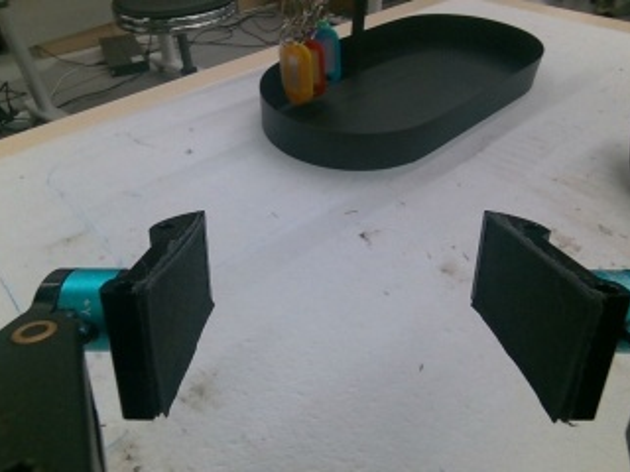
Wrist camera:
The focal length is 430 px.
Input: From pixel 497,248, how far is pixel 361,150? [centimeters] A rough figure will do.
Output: 20 centimeters.
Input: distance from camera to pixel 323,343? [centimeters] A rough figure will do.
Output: 20 centimeters.
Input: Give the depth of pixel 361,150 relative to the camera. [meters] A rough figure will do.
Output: 0.29 meters.
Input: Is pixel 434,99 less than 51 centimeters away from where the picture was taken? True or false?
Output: True.
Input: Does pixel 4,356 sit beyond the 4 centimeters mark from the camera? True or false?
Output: True.
